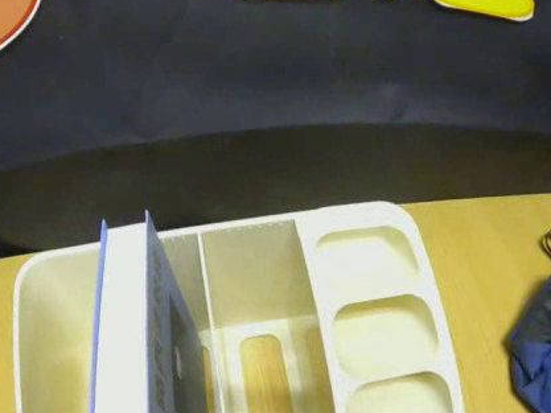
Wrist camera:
the spot at pixel (x=268, y=364) distance from viewpoint: 415 mm
the spot at pixel (x=86, y=33) distance from viewpoint: 333 mm
the spot at pixel (x=283, y=272) distance from viewpoint: 390 mm
the spot at pixel (x=329, y=222) distance from viewpoint: 333 mm
the spot at pixel (x=78, y=405) distance from viewpoint: 326 mm
the spot at pixel (x=403, y=129) distance from viewpoint: 472 mm
the spot at pixel (x=549, y=181) to the spot at pixel (x=283, y=272) dist: 527 mm
the spot at pixel (x=549, y=181) distance from lens: 603 mm
